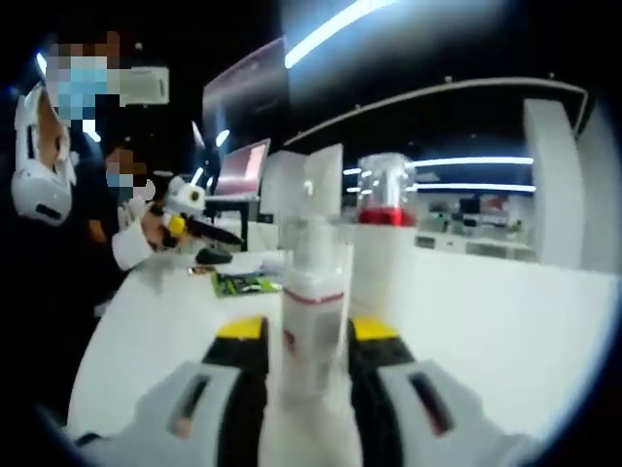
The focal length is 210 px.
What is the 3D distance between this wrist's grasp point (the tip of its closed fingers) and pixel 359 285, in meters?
0.031

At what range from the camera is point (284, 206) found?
4.773m

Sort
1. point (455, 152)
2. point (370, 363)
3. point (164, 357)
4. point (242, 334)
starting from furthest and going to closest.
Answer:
point (455, 152), point (164, 357), point (242, 334), point (370, 363)

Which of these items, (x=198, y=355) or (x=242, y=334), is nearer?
(x=242, y=334)

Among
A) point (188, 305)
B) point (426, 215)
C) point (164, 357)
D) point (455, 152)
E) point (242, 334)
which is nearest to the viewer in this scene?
point (242, 334)

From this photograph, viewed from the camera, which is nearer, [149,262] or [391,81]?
[149,262]

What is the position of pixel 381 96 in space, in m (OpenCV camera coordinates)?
(1.105, -2.059, 2.494)

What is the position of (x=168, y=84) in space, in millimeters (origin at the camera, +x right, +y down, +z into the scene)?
(-1867, -1946, 1665)

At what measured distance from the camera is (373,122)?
335.6cm

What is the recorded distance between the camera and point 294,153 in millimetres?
4828

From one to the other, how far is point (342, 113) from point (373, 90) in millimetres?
868

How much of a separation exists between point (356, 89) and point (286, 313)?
3266 millimetres

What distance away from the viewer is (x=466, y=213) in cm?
378.8

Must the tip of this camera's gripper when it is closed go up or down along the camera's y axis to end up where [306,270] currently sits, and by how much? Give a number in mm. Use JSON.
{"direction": "up", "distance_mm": 36}

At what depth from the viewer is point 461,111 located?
2.130 metres

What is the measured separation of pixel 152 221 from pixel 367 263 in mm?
454

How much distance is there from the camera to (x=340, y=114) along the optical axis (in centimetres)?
321.9

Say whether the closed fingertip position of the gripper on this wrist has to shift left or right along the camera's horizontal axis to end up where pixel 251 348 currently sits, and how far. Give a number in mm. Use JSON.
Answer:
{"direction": "left", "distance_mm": 37}

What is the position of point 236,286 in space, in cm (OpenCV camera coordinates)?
(-12.6, 9.6, 32.9)

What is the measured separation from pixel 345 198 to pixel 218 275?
521.6cm

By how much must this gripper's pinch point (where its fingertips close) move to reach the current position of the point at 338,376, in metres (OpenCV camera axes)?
(0.013, 0.065, 0.009)

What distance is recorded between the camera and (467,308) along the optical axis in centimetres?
23.6

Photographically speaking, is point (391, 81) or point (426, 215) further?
point (426, 215)

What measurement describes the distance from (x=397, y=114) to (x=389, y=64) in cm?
125.6

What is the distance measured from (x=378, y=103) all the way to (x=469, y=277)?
309.2cm

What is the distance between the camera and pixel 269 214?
4.879 metres

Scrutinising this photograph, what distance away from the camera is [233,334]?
3.36 inches
